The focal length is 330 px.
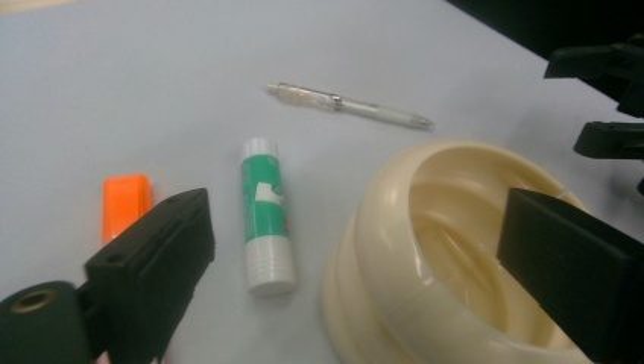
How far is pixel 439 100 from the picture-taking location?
0.32 meters

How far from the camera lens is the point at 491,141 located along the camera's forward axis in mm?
304

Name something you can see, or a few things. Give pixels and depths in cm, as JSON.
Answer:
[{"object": "glue stick", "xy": [262, 213], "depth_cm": 18.6}]

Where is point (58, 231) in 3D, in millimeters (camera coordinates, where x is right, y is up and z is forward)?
(-145, -27, 180)

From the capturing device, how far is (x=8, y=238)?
17.3 cm

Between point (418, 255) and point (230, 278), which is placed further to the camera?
point (230, 278)

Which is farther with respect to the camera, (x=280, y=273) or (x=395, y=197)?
(x=280, y=273)

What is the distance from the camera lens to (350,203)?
23.1cm

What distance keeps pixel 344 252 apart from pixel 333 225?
0.226ft

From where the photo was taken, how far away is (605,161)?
32.3cm

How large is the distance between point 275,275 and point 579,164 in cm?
31.3

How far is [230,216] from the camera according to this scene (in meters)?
0.21

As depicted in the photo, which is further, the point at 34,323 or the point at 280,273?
the point at 280,273

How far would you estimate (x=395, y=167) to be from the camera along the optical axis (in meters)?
0.13

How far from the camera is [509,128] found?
32.2 cm

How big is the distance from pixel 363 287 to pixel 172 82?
0.22 meters

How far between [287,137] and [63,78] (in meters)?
0.17

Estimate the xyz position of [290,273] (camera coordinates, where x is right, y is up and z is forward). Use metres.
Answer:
(-0.016, -0.048, 0.172)
